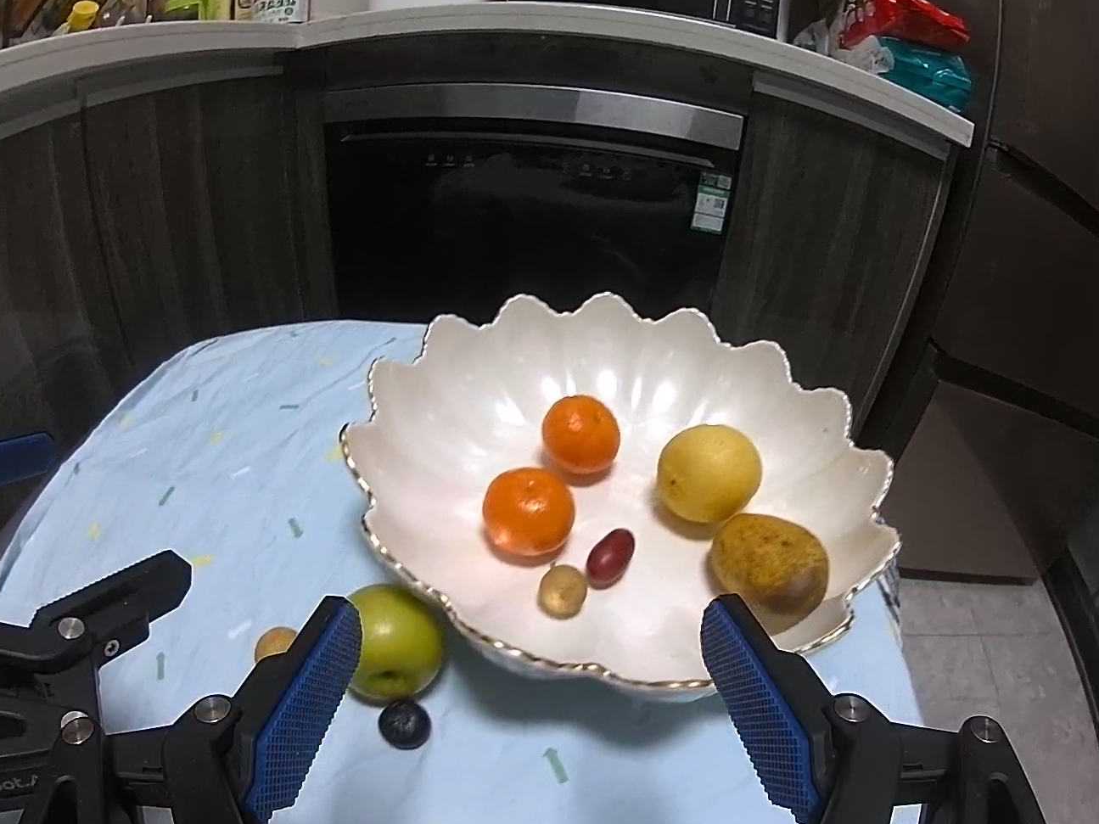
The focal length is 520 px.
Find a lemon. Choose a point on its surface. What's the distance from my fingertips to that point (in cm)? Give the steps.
Where the fingertips would meet: at (535, 602), depth ≈ 12.9 cm
Lemon: at (709, 470), depth ≈ 25.3 cm
Forward = object depth - fingertip depth = 25.3 - 12.9 = 12.4 cm
Right of the fingertips ≈ 8.9 cm
Down from the fingertips ≈ -3.0 cm
Straight-line distance = √(forward² + right² + down²) = √(12.4² + 8.9² + (-3.0)²) = 15.6 cm
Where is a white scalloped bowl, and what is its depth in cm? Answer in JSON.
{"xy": [454, 417], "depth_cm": 31.8}
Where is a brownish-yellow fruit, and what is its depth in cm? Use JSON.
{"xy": [765, 558], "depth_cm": 21.5}
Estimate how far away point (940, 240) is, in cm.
55.1
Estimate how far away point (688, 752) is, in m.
0.190
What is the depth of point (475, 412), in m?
0.330
